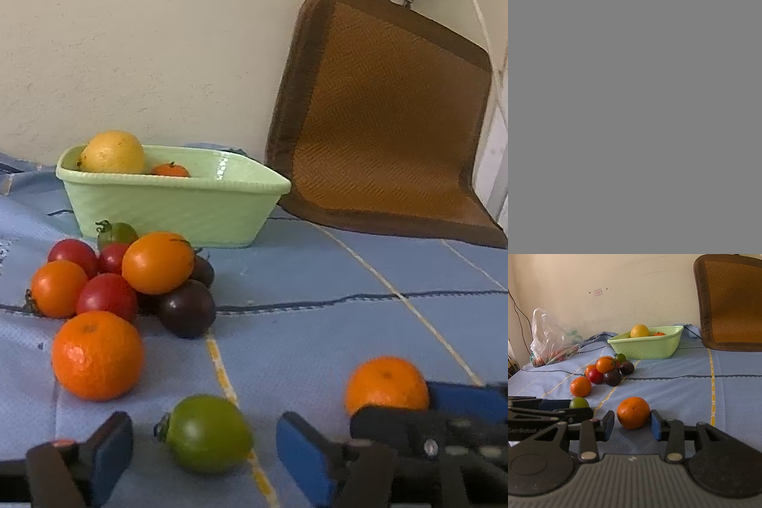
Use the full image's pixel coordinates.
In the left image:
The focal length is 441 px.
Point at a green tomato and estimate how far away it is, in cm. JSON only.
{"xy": [208, 434], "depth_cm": 14.6}
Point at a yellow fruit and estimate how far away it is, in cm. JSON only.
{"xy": [114, 152], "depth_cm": 35.5}
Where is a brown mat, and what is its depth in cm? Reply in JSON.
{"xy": [383, 111], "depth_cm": 48.9}
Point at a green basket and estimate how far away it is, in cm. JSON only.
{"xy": [176, 210], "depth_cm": 29.6}
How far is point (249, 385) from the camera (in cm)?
20.1
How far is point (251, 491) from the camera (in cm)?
15.3
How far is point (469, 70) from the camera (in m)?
0.48
